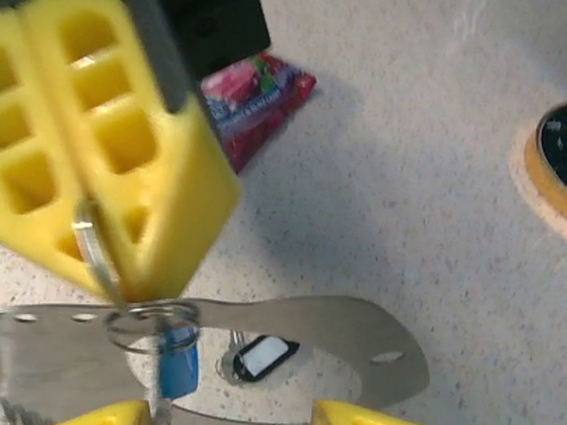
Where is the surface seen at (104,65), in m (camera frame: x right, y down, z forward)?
(-0.033, -0.028, 0.100)

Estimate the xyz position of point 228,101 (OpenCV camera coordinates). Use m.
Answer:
(-0.046, -0.089, 0.444)

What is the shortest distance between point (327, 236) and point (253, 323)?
0.307 meters

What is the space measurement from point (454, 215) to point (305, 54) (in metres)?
0.219

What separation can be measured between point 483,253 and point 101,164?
37.0 centimetres

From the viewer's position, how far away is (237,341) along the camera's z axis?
0.343 m

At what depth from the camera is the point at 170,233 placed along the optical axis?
98 mm

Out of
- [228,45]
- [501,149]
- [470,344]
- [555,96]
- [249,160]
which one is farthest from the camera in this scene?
[555,96]

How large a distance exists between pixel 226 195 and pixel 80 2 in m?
0.047

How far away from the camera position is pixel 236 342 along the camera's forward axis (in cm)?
34.2

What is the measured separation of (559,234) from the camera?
1.445 ft

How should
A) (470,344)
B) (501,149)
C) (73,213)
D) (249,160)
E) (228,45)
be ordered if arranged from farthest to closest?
(501,149)
(249,160)
(470,344)
(228,45)
(73,213)

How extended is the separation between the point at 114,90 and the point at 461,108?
0.467 m

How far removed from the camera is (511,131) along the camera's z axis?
1.677 ft

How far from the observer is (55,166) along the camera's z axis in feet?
0.321

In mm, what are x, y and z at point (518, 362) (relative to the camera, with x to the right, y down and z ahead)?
(149, 96, 366)

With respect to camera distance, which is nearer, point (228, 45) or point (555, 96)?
point (228, 45)

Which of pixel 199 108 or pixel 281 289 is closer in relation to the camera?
pixel 199 108

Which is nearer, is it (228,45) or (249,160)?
(228,45)

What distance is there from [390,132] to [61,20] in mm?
411

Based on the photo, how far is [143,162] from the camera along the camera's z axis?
10.5cm

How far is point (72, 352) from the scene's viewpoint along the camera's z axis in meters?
0.102

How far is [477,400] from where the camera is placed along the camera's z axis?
345 mm
